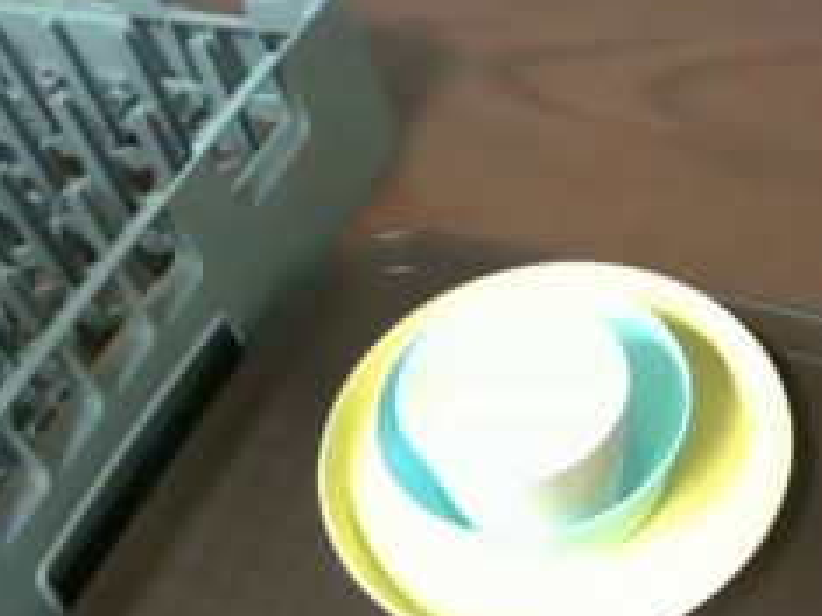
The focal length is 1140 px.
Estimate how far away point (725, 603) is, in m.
0.41
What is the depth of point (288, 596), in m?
0.46
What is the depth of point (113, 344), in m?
0.48
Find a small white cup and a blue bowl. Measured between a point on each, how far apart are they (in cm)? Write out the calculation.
Small white cup: at (515, 369), depth ~ 38.1 cm
Blue bowl: at (655, 428), depth ~ 40.0 cm
Gap across the image ~ 5.6 cm
Depth gap = 40.0 - 38.1 = 1.9 cm
Straight-line distance = sqrt(gap across the image**2 + depth gap**2) = sqrt(5.6**2 + 1.9**2) = 5.9 cm
